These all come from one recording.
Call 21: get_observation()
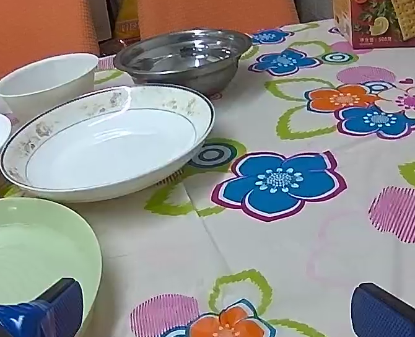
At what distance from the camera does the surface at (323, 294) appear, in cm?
23.2 cm
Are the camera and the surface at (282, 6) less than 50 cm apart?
no
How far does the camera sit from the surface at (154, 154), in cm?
36.4 cm
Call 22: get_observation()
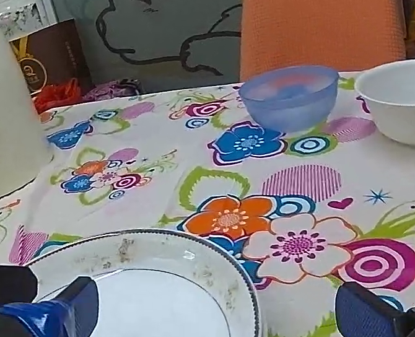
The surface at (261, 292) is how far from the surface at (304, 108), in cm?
20.3 cm
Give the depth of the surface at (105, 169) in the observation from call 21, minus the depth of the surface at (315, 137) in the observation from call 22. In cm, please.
-6.8 cm
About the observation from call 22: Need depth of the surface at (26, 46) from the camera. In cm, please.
165.3 cm
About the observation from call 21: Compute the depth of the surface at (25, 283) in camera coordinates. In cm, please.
26.7 cm
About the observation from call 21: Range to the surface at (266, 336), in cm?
21.6 cm
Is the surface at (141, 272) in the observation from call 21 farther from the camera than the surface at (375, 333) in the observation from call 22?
yes
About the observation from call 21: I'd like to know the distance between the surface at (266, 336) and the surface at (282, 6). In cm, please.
92.8 cm
